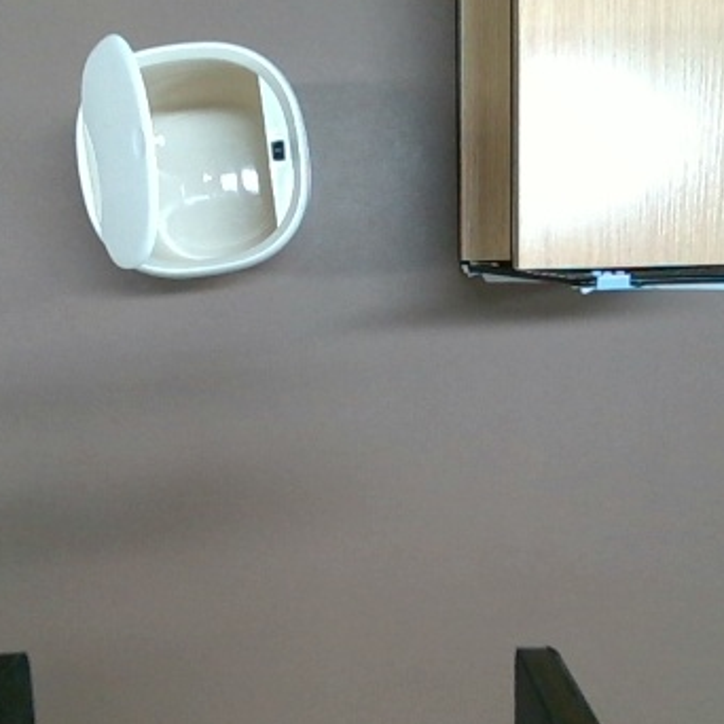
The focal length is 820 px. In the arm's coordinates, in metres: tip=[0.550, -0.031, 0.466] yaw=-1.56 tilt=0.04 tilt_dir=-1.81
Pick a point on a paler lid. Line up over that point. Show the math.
Paler lid: pixel (115, 151)
Spot straight below the gripper: (296, 348)
Error right in the image ≈ -0.096 m
Error up in the image ≈ 0.132 m
Image right, in the arm's axes = (cos(yaw), sin(yaw)) = (cos(-1.56), sin(-1.56)) = (0.011, -1.000)
Image up, in the arm's axes = (-sin(yaw), cos(yaw)) = (1.000, 0.011)
Move = error right × image right + error up × image up = -0.096 × (0.011, -1.000) + 0.132 × (1.000, 0.011) = (0.131, 0.097) m
Target = tip + move = (0.550, -0.031) + (0.131, 0.097) = (0.681, 0.066) m
Length of the move = √(0.131² + 0.097²) = 0.163 m
Lined up already (within 0.02 m)? 0.163 ≥ 0.02, so no
